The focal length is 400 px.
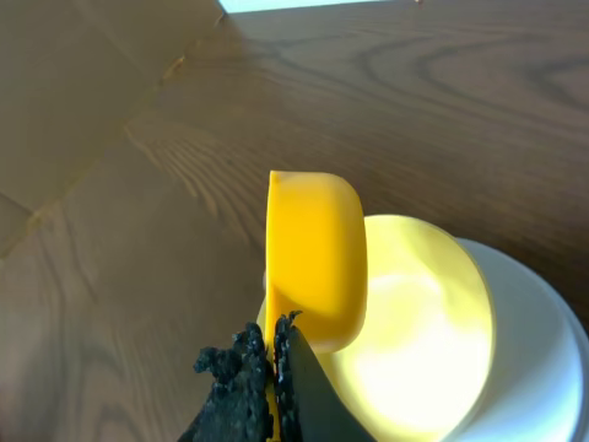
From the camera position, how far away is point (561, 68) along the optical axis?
12.49 inches

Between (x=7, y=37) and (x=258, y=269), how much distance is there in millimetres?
679

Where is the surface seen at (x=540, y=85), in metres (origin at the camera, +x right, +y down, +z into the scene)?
(0.186, -0.103, 0.319)

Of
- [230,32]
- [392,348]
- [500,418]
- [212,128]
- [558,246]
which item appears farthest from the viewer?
[230,32]

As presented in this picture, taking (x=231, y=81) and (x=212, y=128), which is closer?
(x=212, y=128)

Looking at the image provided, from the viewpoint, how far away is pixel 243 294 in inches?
14.08

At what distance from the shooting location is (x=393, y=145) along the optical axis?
36.5 cm

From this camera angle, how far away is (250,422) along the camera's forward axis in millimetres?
61

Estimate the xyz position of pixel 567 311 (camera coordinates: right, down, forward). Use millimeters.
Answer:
(129, 43, 201)

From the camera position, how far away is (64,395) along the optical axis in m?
0.41

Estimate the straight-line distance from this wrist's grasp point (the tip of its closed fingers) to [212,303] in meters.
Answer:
0.29

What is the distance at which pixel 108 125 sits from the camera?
80.6 centimetres

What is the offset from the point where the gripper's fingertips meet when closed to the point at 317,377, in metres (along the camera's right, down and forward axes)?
(0.013, -0.007, -0.025)

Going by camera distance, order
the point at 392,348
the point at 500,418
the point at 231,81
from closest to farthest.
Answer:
the point at 500,418, the point at 392,348, the point at 231,81

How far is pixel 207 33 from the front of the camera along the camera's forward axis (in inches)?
33.74

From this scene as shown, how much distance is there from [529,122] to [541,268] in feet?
0.39

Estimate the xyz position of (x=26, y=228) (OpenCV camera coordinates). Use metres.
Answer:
(-0.562, 0.017, 0.782)

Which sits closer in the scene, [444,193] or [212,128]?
[444,193]

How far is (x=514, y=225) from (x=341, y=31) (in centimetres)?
38.0

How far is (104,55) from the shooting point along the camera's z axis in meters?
0.76

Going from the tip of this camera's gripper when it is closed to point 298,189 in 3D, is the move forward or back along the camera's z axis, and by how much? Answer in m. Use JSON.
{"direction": "forward", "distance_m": 0.028}

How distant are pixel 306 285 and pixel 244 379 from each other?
0.139 ft

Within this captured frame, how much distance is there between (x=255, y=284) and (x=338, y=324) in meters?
0.25

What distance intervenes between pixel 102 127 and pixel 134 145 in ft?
0.46

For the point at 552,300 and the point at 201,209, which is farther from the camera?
the point at 201,209

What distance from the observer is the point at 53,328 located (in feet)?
1.66

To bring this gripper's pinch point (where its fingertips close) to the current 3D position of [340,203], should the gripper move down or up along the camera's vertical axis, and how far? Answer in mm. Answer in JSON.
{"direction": "up", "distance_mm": 40}
